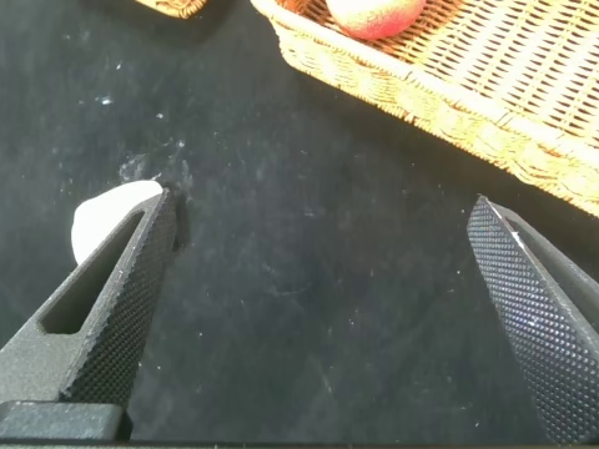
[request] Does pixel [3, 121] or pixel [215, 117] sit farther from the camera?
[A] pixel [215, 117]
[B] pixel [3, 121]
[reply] B
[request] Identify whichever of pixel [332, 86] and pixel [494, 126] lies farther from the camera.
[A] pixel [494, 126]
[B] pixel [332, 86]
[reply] B
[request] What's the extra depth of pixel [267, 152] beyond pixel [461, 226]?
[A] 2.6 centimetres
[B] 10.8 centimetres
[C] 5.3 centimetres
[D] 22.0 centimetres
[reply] C
